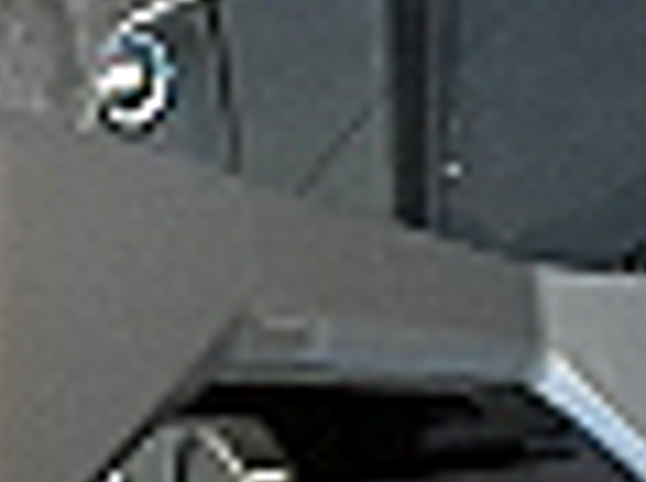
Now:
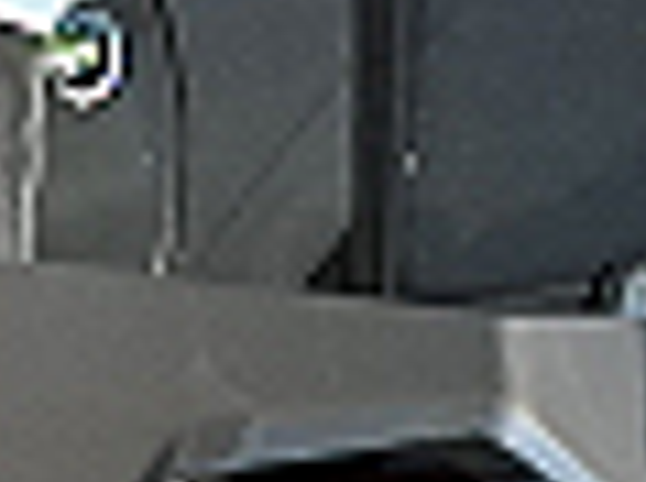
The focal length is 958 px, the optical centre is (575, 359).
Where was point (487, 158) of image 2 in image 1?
[522, 161]
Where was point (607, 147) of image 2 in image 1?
[639, 145]
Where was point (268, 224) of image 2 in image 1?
hidden
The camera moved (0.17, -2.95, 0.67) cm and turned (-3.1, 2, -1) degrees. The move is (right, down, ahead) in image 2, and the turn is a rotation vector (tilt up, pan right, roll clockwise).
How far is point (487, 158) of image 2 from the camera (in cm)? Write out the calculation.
Same point in image 1: (522, 161)
Lens distortion: small
Without the rotation = (522, 161) rotated by (3.1, -2, 1) degrees = (491, 105)
Disparity in y = 105 - 158 = -53 px
Pixels from centre = 105 - 359 = -254 px
Depth = (focal length * move down - pixels from centre * move ahead) / disparity = (958 * (-2.95) - (-254) * 0.67) / (-53) = (-2826.1 - (-170.18)) / (-53) = -2655.92 / (-53) = 50.1 cm
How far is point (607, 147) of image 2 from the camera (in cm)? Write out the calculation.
Same point in image 1: (639, 145)
Lens distortion: small
Without the rotation = (639, 145) rotated by (3.1, -2, 1) degrees = (610, 91)
Disparity in y = 91 - 147 = -56 px
Pixels from centre = 91 - 359 = -268 px
Depth = (focal length * move down - pixels from centre * move ahead) / disparity = (958 * (-2.95) - (-268) * 0.67) / (-56) = (-2826.1 - (-179.56)) / (-56) = -2646.54 / (-56) = 47.3 cm
